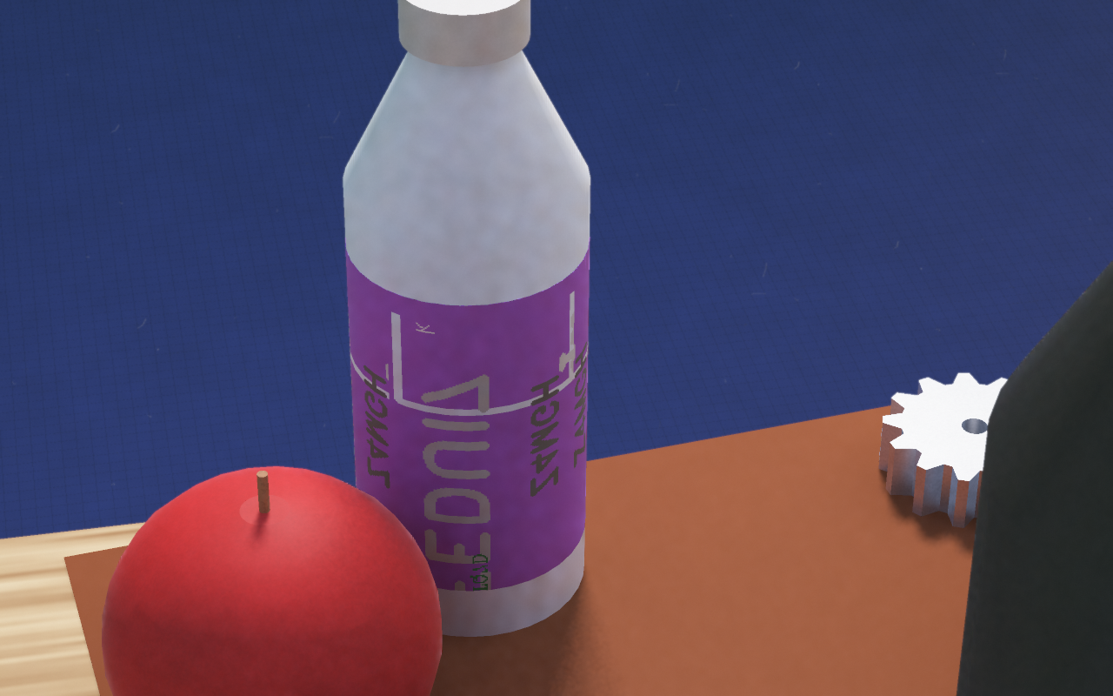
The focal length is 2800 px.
1. The bottle @ x=472, y=316 — depth?
0.65 m
2. The surface at x=489, y=189 — depth?
0.64 m
3. The surface at x=589, y=451 — depth?
2.04 m
4. The surface at x=343, y=226 — depth?
2.28 m
5. The surface at x=354, y=229 — depth?
0.65 m
6. The surface at x=303, y=47 — depth?
2.53 m
7. Which object lies further away from the lens, the surface at x=68, y=608 or the surface at x=720, y=363?
The surface at x=720, y=363
8. How far would I have to move to get from the bottle @ x=472, y=316 to the surface at x=303, y=47 in a straight line?
1.92 m
